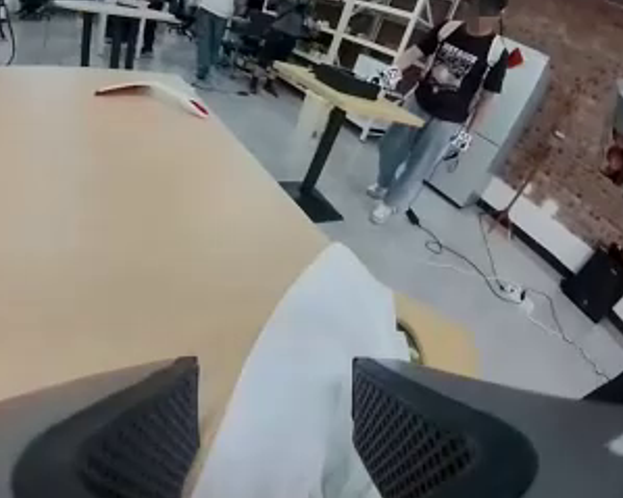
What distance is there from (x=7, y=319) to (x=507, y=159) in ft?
11.678

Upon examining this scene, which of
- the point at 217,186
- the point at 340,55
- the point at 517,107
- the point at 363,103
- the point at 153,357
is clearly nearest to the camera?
the point at 153,357

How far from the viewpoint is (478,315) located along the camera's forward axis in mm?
1702

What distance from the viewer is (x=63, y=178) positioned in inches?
10.41

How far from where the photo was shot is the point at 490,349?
1528mm

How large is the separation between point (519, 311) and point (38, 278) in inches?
92.32

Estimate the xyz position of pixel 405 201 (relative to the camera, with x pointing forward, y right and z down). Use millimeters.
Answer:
(2030, 620, -307)

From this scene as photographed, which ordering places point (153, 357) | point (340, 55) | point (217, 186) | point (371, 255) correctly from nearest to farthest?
point (153, 357)
point (217, 186)
point (371, 255)
point (340, 55)

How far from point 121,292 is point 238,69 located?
486.6cm

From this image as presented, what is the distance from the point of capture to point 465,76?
1.432 meters

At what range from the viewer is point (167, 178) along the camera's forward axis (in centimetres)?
32.9

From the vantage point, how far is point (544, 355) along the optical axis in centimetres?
164.1

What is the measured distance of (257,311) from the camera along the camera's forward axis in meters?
0.244

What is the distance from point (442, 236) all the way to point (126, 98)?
2248mm

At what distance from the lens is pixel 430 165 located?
1854 mm

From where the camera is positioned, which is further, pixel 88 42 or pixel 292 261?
pixel 88 42

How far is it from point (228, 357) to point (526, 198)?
3.407 metres

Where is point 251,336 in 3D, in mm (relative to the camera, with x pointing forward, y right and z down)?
(226, -43, 65)

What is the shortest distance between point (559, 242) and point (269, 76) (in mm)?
3807

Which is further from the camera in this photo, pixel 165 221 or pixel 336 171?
pixel 336 171

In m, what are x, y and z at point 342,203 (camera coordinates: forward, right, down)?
(2.085, 0.212, -0.304)

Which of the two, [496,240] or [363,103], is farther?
[496,240]

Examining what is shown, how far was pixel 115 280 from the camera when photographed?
213 mm
